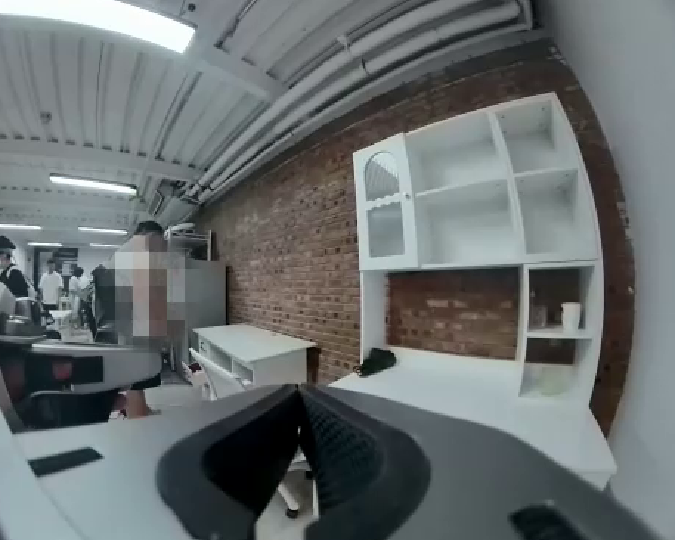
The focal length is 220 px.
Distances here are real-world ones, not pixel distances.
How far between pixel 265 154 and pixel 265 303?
1.498 m

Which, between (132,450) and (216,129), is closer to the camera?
(132,450)

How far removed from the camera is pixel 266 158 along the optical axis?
85.31 inches

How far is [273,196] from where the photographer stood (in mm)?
2095

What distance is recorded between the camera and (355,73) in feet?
3.870

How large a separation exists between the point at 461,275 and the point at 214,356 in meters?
2.002

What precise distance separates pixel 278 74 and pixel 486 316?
224.4 centimetres

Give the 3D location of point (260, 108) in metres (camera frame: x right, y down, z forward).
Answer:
(-0.684, -1.575, 1.788)

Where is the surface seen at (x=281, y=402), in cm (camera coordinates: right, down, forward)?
(-2.3, 5.7, 8.5)

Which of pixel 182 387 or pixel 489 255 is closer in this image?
pixel 489 255

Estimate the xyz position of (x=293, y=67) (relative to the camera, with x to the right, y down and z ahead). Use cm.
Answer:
(-28.8, -164.2, 140.7)

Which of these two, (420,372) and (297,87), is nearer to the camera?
(420,372)

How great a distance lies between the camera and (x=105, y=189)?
1850 mm

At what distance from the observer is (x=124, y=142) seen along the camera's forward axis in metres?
1.681

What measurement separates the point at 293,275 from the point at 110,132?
262.5cm

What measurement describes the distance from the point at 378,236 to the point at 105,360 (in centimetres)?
106.7

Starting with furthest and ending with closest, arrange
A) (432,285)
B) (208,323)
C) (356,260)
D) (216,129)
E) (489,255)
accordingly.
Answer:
(208,323) → (216,129) → (356,260) → (432,285) → (489,255)

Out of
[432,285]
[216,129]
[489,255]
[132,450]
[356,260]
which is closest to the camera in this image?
[132,450]

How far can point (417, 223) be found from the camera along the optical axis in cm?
96.6

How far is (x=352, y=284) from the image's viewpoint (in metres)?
1.536

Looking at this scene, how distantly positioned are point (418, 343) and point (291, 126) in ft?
6.181

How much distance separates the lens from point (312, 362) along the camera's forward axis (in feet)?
5.662

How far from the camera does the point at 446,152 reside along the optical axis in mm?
1080
